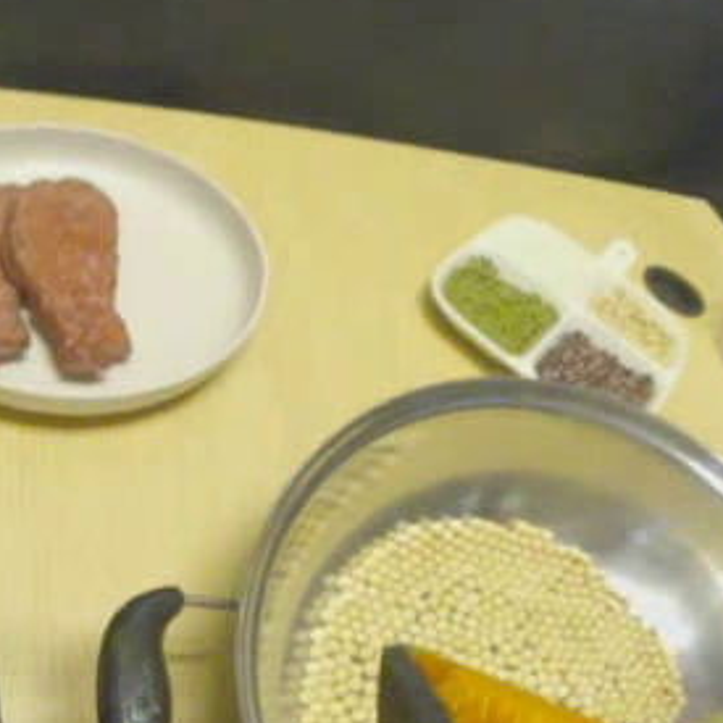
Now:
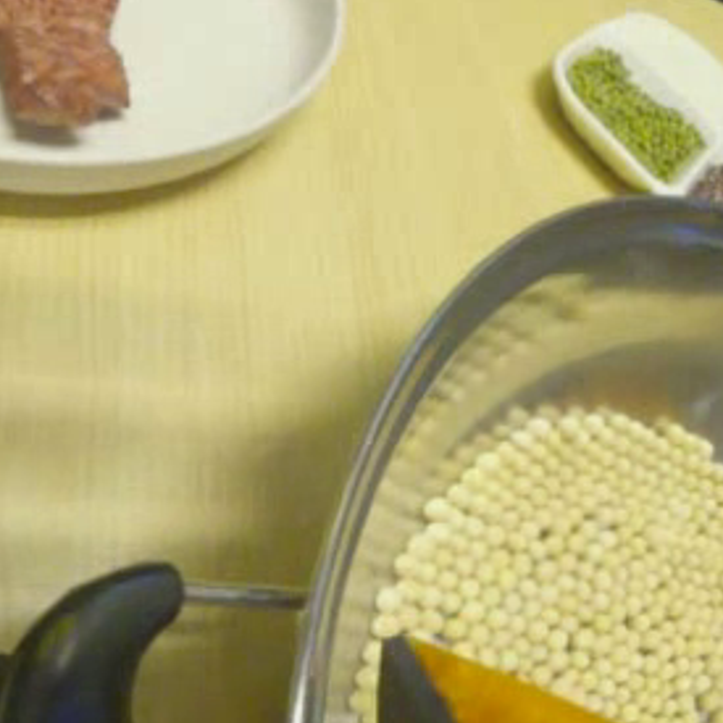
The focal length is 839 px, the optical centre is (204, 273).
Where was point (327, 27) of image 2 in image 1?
[258, 281]
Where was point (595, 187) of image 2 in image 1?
[463, 367]
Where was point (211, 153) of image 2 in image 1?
[190, 380]
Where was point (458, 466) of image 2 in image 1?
[358, 557]
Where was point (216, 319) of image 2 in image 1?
[200, 485]
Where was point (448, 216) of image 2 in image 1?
[351, 404]
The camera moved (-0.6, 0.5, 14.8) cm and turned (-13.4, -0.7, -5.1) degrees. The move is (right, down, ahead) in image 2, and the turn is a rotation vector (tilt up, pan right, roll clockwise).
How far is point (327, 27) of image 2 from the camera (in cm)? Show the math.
Same point in image 1: (258, 281)
Lens distortion: too large to triangulate
Depth by eye ≈ 28.3 cm
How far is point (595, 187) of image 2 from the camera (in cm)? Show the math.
Same point in image 1: (463, 367)
Lens distortion: too large to triangulate
Depth by eye ≈ 32.3 cm
